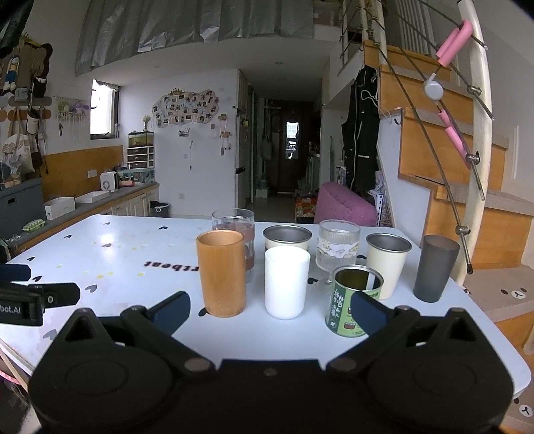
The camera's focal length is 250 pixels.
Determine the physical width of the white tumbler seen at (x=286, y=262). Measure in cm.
roughly 6 centimeters
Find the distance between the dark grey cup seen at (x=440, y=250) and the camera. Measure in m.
roughly 0.35 meters
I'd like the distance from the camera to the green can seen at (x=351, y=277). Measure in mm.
roughly 360 millimeters
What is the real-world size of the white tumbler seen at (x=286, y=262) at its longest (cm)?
roughly 11 centimeters
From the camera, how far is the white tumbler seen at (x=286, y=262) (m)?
roughly 0.32 meters
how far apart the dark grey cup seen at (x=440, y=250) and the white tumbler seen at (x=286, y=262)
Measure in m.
roughly 0.27 meters
